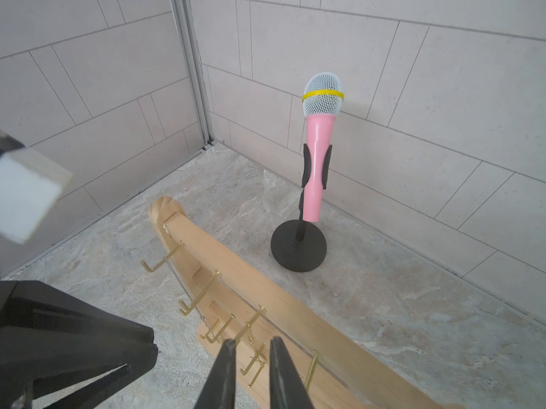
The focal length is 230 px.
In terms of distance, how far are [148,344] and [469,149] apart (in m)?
0.443

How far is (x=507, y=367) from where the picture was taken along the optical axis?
0.370 metres

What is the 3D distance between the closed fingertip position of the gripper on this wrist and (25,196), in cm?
10.0

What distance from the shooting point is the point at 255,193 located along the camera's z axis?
0.590 meters

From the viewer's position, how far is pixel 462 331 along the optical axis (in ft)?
1.310

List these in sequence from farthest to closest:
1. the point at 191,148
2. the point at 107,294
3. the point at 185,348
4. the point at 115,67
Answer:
1. the point at 191,148
2. the point at 115,67
3. the point at 107,294
4. the point at 185,348

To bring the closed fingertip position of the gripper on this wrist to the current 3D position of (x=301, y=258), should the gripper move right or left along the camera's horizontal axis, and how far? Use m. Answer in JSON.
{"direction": "right", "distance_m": 0.063}

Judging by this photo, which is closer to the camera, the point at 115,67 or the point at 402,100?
the point at 402,100

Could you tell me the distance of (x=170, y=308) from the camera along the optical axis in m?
0.403

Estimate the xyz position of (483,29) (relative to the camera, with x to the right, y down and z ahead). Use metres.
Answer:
(0.230, -0.181, 0.290)

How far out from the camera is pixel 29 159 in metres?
0.078

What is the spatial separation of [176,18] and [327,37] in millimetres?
382

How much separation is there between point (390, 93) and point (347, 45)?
0.099 m

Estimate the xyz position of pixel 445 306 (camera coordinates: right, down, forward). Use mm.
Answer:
(297, 168, 423)

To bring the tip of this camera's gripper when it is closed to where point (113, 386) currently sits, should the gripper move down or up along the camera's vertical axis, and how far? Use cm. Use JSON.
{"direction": "down", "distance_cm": 4.1}

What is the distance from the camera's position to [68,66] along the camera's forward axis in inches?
17.08

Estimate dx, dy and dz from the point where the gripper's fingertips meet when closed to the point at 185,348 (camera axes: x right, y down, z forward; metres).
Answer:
(-0.139, 0.172, 0.271)

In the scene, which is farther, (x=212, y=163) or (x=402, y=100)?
(x=212, y=163)

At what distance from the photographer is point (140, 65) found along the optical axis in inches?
21.01

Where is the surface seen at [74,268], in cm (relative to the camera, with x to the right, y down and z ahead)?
(-42.3, 12.7, 44.3)

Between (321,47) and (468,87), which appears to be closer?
(468,87)

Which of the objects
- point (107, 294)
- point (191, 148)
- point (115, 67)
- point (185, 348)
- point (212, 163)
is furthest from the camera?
point (191, 148)

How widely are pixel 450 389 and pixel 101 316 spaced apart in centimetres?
46.3

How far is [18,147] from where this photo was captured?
79 mm

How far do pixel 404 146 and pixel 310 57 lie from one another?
219mm

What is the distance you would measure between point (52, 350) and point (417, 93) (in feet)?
1.521

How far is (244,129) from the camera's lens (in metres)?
0.648
